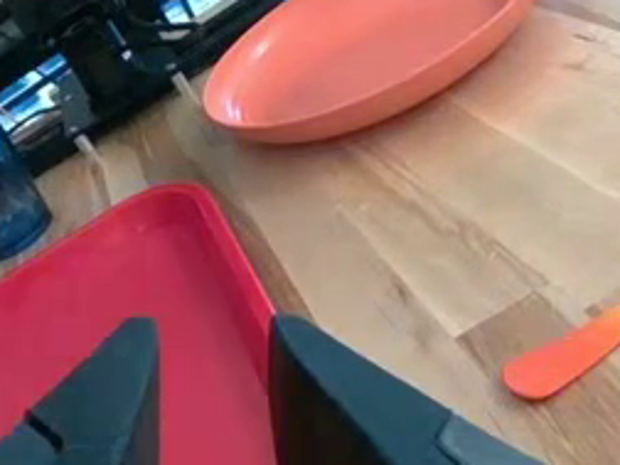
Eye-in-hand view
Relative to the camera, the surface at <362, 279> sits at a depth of 40.5cm.
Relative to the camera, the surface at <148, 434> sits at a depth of 7.9cm.
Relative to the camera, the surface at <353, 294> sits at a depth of 39.9cm.
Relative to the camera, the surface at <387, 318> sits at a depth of 37.5cm.
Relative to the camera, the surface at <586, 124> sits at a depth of 42.6cm.
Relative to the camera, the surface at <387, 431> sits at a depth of 7.6cm.
